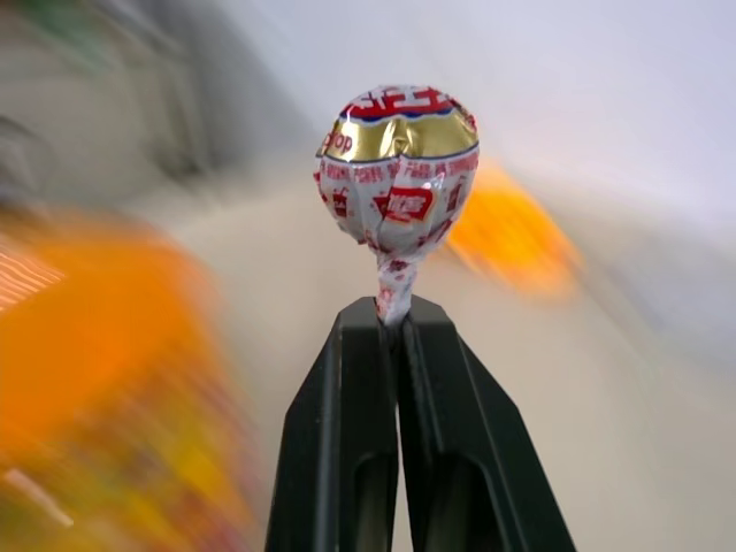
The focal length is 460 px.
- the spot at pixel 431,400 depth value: 2.5 in
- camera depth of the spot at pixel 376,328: 3.1 in
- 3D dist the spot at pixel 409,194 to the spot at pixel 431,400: 1.3 in
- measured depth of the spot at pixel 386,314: 3.3 in
